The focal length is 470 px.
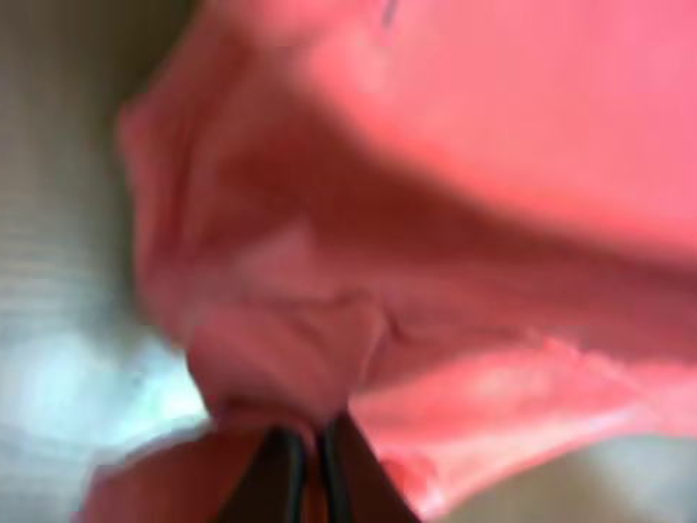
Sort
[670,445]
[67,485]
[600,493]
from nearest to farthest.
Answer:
1. [67,485]
2. [600,493]
3. [670,445]

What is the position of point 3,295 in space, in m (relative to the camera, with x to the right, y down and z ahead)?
(-0.144, 0.014, 0.186)

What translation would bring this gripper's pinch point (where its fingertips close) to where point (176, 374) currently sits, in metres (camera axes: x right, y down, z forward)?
(-0.075, 0.020, 0.125)

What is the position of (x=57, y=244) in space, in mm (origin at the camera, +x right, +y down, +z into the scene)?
(-125, -7, 192)

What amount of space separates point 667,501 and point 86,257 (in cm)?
46.3

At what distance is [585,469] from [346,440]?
13.63 inches

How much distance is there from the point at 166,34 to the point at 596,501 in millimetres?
414

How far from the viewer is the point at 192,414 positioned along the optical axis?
22.6 centimetres

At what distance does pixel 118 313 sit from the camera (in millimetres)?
206

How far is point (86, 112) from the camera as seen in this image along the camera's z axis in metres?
0.192

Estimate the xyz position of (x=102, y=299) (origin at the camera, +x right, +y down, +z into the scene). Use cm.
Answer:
(-11.0, 1.7, 20.3)

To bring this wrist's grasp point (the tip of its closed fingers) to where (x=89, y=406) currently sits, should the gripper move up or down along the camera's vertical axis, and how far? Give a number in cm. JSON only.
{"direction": "down", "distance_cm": 3.2}

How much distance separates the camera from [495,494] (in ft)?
1.042

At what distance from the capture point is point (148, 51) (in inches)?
7.84

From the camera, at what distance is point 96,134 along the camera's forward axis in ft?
0.637

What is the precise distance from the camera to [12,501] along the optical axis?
196 mm

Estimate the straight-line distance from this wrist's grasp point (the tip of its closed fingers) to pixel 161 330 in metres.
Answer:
0.144

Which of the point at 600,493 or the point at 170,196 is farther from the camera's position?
the point at 600,493

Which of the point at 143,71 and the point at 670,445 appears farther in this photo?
the point at 670,445

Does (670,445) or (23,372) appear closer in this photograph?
(23,372)

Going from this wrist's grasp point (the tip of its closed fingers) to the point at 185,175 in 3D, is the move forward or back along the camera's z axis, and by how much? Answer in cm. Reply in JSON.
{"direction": "forward", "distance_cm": 11.3}

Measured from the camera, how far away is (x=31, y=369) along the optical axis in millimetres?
193

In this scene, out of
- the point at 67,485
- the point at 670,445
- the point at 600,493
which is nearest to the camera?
the point at 67,485

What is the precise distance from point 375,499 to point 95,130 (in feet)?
0.640

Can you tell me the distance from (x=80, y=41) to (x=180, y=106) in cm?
4.7

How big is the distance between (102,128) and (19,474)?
15.6cm

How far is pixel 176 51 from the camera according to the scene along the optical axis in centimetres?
20.4
